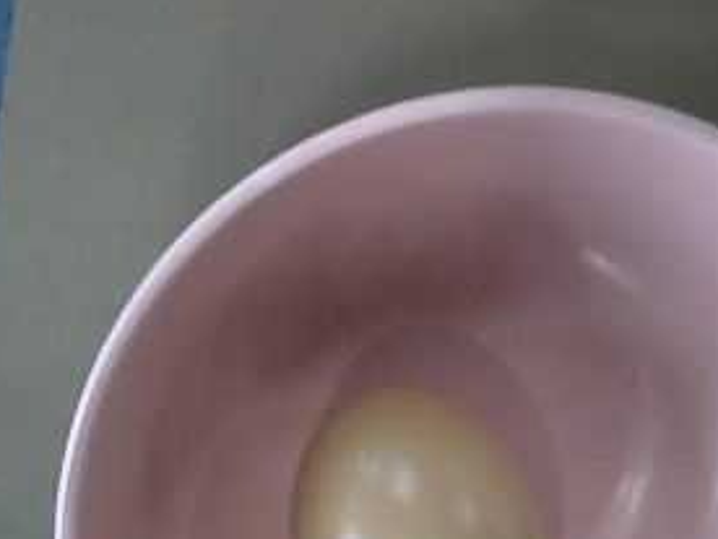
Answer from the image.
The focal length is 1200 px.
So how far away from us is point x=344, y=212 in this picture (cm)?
Point x=344, y=212 sits about 20.1 cm away.

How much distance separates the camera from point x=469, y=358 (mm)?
Maybe 229 mm.

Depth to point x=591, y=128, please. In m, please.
It's 0.181 m away.

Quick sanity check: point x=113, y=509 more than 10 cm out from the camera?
yes

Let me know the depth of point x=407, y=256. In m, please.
About 0.218 m.

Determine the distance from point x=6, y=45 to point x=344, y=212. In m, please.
I'd say 0.074 m.

